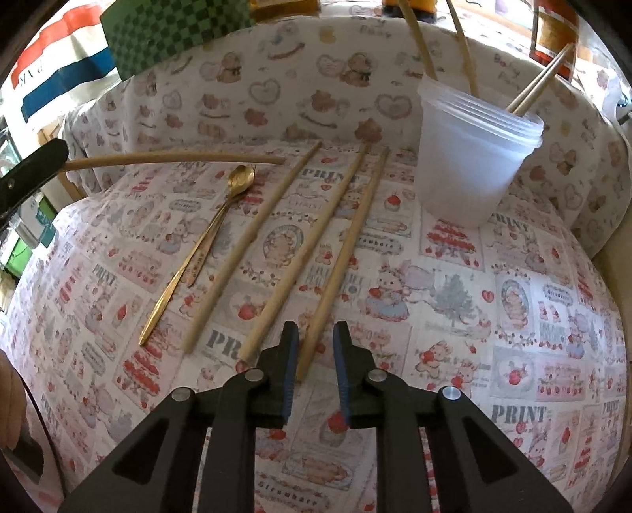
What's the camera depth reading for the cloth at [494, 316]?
12.6cm.
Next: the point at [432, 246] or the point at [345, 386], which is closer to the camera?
The point at [345, 386].
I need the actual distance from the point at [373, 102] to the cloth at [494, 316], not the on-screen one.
21.5cm.
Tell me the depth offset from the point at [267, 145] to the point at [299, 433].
-15.2cm.
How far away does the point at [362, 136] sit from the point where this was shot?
23.3cm.
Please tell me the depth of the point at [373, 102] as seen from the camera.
19.5cm.
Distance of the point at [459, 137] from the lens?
11.2cm.
